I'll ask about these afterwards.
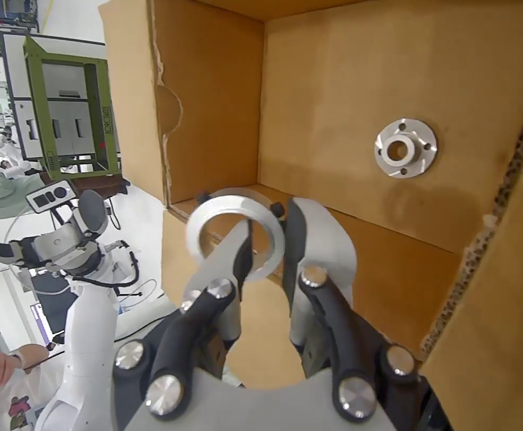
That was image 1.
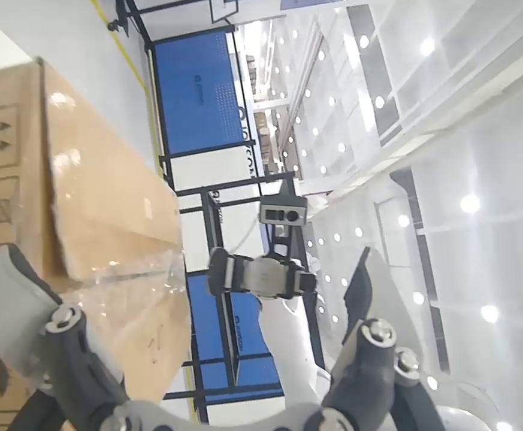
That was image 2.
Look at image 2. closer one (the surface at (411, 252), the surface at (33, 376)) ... the surface at (33, 376)
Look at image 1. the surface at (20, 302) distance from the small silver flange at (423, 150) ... 693 centimetres
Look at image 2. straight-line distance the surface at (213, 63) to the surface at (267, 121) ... 225 centimetres
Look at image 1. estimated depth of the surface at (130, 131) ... 33 centimetres
